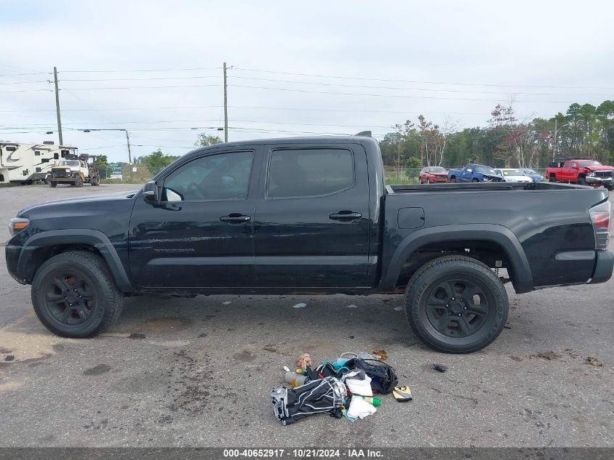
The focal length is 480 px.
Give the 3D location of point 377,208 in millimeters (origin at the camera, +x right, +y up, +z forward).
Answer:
(609, 181, 4086)

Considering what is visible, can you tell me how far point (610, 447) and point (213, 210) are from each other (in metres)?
3.29

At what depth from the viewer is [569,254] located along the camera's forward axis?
156 inches

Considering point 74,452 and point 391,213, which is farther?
point 391,213

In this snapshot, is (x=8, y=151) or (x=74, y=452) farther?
(x=8, y=151)

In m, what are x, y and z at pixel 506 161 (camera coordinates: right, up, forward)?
(21.68, 7.42, 51.70)

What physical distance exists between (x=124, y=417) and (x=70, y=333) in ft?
5.53

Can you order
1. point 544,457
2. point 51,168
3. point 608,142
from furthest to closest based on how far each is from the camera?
1. point 608,142
2. point 51,168
3. point 544,457

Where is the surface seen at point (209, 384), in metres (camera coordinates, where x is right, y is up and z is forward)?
(-0.73, -1.16, 3.58)

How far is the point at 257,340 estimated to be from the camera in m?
4.44

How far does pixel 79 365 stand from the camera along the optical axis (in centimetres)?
394

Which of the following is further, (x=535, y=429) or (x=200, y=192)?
(x=200, y=192)

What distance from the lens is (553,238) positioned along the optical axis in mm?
3953

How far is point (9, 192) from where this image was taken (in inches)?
1076

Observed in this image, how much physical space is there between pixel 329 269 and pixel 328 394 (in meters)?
1.24

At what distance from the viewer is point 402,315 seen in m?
5.17

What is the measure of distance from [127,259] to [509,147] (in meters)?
53.7

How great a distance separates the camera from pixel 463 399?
10.9ft

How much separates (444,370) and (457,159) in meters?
63.0

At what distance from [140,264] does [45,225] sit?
3.20ft

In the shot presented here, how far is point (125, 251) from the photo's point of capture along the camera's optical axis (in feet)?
14.2

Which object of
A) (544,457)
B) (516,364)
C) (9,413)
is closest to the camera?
(544,457)

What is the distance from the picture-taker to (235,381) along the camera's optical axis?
11.9ft
